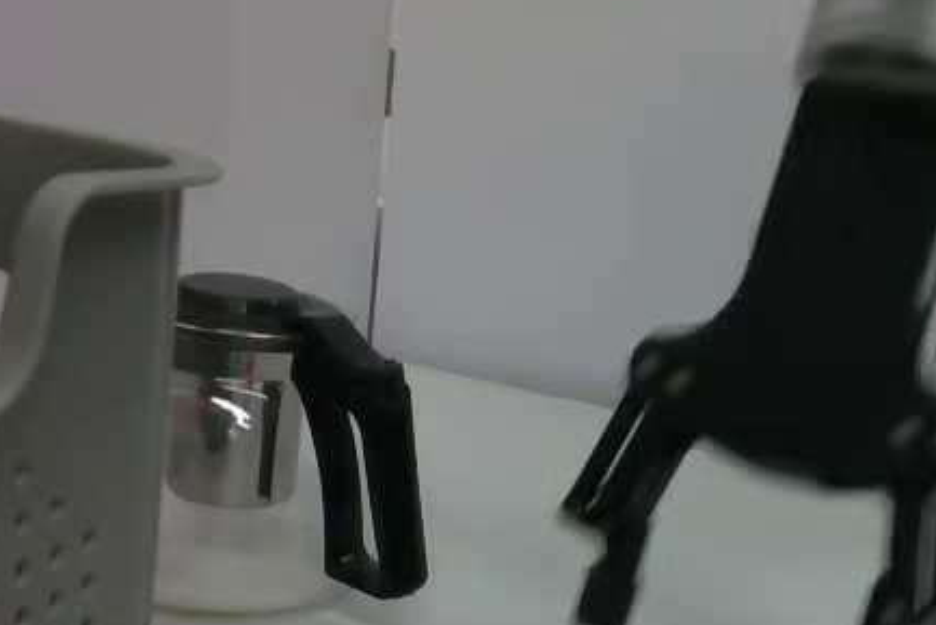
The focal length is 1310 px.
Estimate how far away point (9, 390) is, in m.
0.23
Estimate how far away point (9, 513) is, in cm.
24.7
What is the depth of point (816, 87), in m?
0.33
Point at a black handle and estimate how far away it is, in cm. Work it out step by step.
Location: (342, 381)
Edge pixels: (338, 310), (387, 597)
Span in pixels = √((387 − 338)² + (597 − 310)²) = 291 px
Physical span ≈ 11.1 cm
Distance from the camera = focal length × physical span ÷ span in pixels = 1310 × 11.1 ÷ 291 = 50.0 cm
